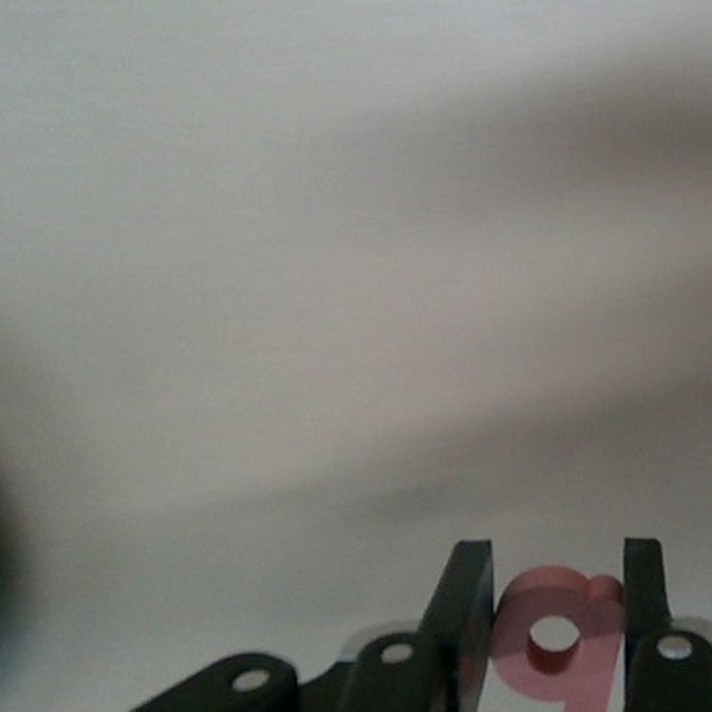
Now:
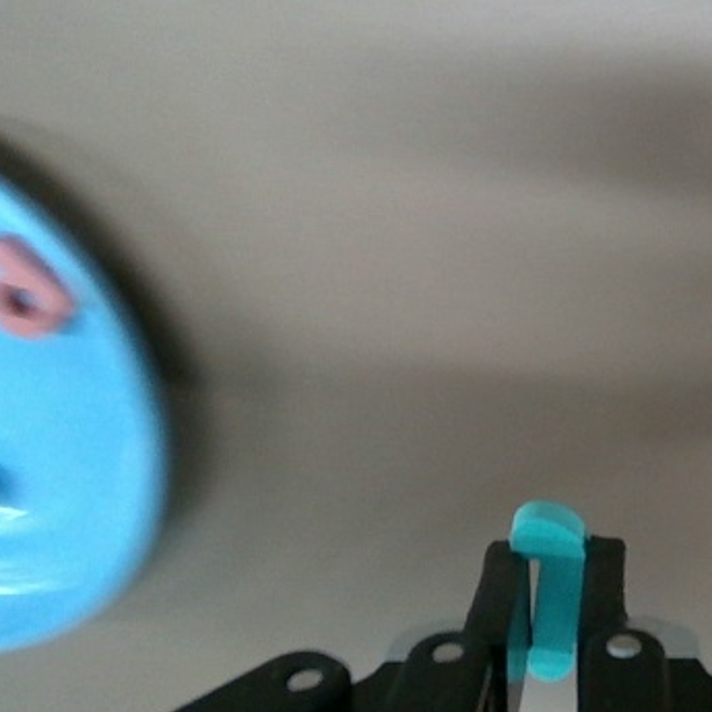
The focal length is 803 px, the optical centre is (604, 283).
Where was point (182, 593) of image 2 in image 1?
[52, 669]
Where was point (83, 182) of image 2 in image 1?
out of view
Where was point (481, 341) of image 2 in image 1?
[201, 218]
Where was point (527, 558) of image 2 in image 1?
on the gripper
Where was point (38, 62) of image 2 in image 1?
out of view
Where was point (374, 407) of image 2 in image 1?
[130, 354]
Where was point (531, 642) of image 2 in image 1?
on the gripper
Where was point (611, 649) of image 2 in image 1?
on the gripper
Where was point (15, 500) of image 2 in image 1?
out of view
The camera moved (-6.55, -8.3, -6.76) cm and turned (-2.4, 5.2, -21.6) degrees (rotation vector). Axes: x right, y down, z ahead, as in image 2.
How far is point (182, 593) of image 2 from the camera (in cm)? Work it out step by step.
Match in image 1: (52, 669)
Lens distortion: too large to triangulate
Depth ≈ 30.2 cm
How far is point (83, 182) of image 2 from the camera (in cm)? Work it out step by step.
Match in image 1: out of view, so can't triangulate
Depth ≈ 25.1 cm
